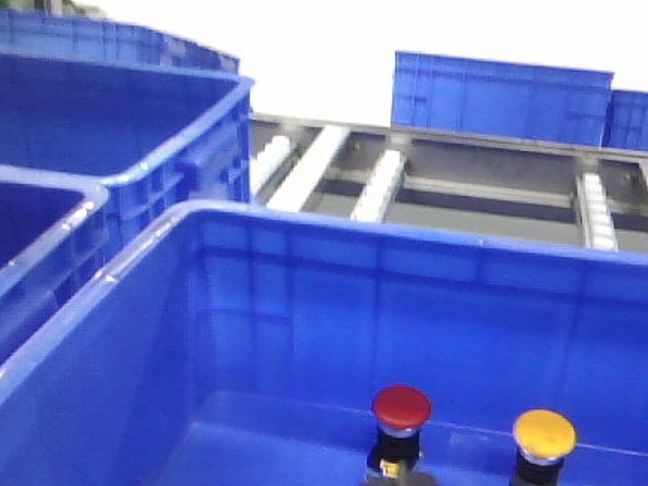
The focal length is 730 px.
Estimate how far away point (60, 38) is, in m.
1.539
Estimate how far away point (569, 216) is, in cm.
112.8
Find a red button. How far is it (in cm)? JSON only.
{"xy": [398, 407], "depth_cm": 48.4}
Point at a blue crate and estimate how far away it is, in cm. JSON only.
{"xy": [442, 93], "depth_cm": 149.5}
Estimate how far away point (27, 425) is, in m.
0.349
